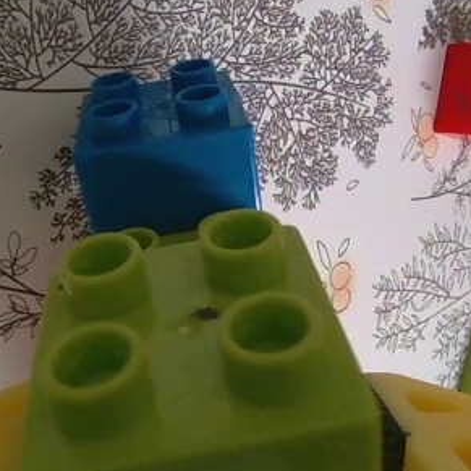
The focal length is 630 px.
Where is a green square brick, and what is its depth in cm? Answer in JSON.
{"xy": [196, 384], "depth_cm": 6.6}
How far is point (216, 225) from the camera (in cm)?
8.5
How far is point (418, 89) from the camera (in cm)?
21.2
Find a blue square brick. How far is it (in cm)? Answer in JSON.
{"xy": [164, 148], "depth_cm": 11.0}
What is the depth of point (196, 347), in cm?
7.1
